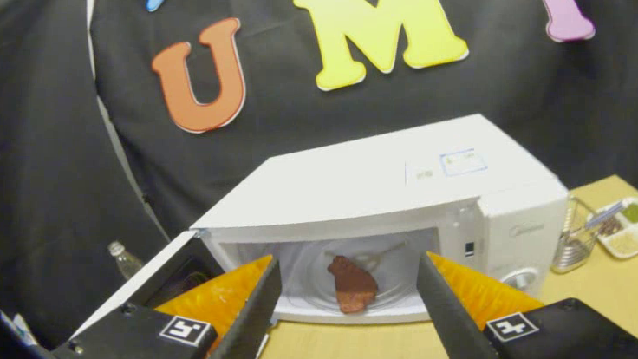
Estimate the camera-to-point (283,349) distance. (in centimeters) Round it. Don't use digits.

thirty-seven centimetres

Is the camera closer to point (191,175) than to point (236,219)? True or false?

false

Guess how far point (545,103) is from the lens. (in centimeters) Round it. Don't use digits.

forty-seven centimetres

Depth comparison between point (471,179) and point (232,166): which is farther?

point (232,166)

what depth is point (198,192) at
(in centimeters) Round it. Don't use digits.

eighty-one centimetres

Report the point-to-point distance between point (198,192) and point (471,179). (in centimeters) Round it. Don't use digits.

seventy-seven centimetres

